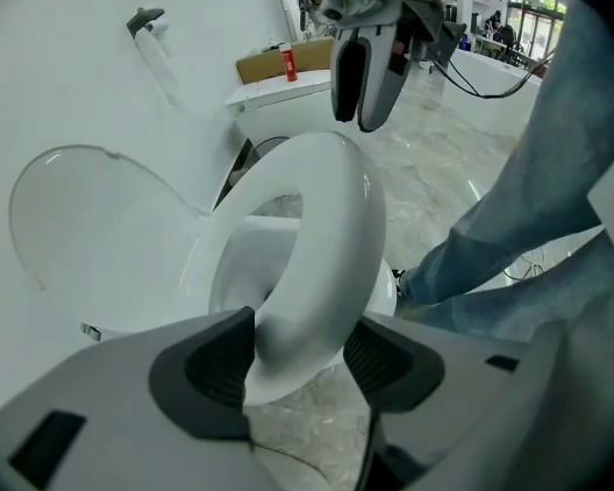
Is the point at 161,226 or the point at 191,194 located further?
the point at 191,194

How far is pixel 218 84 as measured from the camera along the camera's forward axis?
0.80 meters

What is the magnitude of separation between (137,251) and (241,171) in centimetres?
92.6

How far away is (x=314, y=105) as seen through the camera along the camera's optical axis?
2.513 feet

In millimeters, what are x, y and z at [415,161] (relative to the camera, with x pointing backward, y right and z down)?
(-943, 702, -523)

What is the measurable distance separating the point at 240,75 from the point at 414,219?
5.528 ft

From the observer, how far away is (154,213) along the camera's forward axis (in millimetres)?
320

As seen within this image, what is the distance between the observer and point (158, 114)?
49.1 centimetres

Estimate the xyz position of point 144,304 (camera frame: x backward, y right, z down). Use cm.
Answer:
(-28.5, -34.6, 13.6)

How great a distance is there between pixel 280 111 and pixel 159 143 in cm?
63.8

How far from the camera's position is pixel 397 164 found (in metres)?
0.95

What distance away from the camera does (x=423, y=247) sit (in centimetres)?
71.5

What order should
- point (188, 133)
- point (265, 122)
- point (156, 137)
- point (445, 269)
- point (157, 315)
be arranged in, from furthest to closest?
point (265, 122), point (188, 133), point (156, 137), point (445, 269), point (157, 315)

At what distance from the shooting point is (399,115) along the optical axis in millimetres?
1200

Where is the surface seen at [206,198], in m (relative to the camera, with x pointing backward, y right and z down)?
(-0.884, -0.575, -0.263)

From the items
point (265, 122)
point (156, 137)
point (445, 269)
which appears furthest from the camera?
point (265, 122)

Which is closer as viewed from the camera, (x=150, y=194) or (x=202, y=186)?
(x=150, y=194)

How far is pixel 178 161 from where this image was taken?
0.66m

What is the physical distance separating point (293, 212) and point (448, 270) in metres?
0.75

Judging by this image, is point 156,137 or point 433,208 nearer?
point 156,137

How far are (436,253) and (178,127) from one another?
47.03 inches

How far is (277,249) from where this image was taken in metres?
0.46

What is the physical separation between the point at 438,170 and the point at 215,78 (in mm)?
1574
